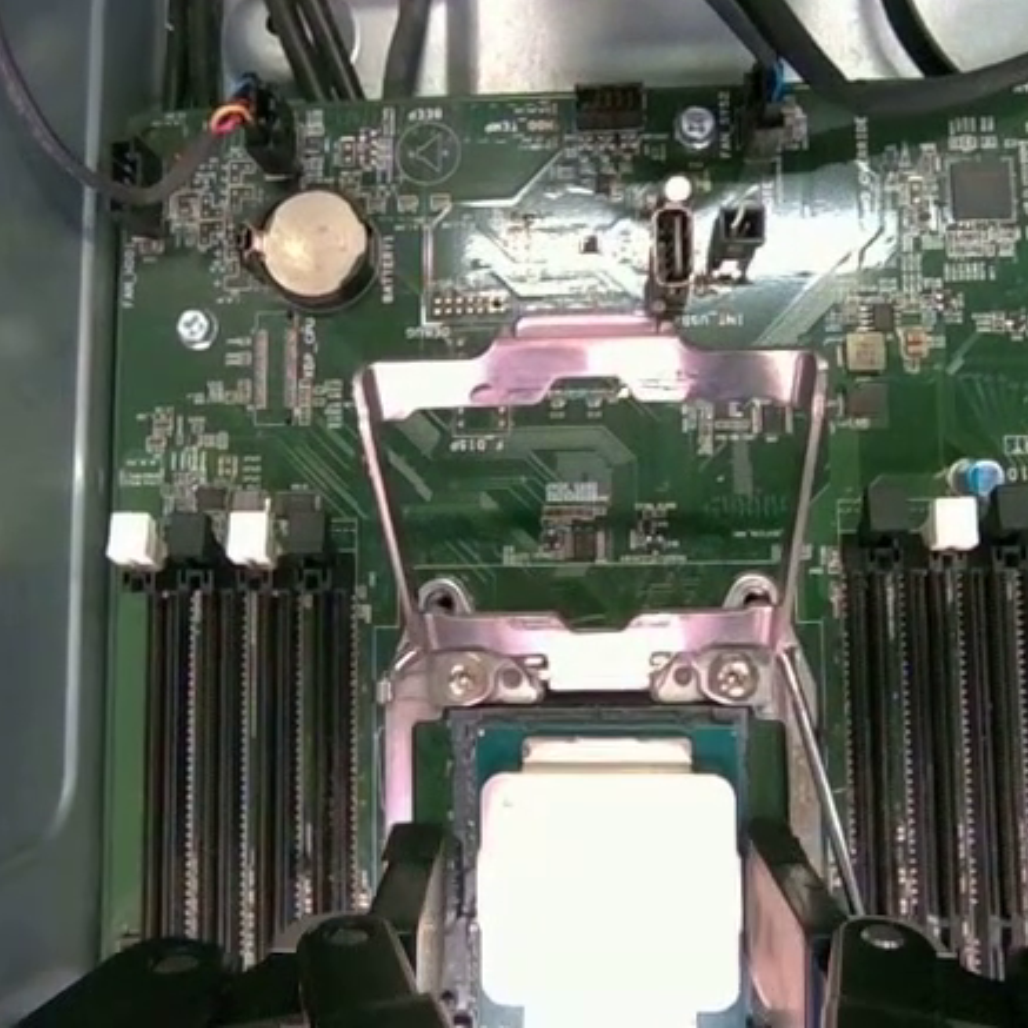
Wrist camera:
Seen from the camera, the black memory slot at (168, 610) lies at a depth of seventeen centimetres.
